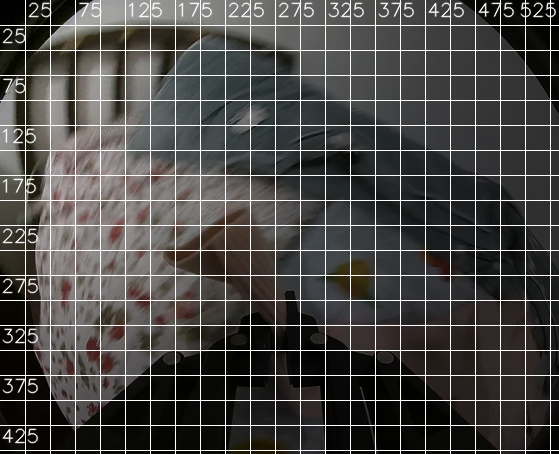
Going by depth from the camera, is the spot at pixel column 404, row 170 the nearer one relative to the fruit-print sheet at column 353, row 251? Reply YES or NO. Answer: NO
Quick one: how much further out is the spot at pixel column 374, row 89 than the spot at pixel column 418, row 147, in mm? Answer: 155
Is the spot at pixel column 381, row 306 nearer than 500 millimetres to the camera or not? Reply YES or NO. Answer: YES
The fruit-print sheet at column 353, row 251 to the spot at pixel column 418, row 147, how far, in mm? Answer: 372
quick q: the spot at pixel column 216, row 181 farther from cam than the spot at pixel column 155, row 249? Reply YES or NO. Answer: YES
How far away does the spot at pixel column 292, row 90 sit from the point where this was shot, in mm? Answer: 435
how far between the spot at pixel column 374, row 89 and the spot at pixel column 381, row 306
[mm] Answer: 741
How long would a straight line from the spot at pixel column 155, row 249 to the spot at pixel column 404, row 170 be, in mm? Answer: 421
